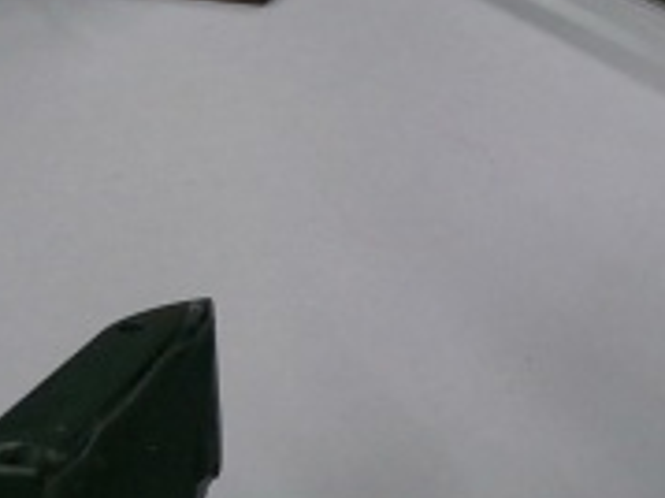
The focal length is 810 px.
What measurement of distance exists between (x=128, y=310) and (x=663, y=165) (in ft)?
0.415

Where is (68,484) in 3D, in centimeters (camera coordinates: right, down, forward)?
(-2.0, 1.8, 6.5)

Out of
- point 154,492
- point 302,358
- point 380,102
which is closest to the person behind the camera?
point 154,492

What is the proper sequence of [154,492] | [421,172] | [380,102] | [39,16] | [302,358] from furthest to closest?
[39,16] > [380,102] > [421,172] > [302,358] > [154,492]

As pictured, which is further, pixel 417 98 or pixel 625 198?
pixel 417 98

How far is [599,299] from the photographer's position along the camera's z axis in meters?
0.159

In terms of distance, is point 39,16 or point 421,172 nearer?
point 421,172

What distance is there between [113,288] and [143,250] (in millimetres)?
12

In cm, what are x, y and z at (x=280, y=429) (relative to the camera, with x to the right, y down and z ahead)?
(-0.9, 3.5, 15.7)

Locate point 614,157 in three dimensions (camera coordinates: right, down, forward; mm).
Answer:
(67, -22, 185)

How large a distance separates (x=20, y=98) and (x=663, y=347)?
0.203 m

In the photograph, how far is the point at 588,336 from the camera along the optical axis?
6.05 inches

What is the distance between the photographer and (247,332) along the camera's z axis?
17.6 cm

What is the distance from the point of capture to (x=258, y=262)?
0.622 ft

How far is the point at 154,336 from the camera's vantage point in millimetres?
85

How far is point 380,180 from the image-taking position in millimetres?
198

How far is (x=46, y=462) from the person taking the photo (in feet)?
0.210

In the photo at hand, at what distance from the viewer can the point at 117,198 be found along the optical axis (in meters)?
0.217

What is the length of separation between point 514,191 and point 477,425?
0.062 metres

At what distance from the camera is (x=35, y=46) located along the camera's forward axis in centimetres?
28.0

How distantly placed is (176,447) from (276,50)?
183mm

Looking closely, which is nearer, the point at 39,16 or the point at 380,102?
the point at 380,102

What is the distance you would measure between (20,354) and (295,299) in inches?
2.44
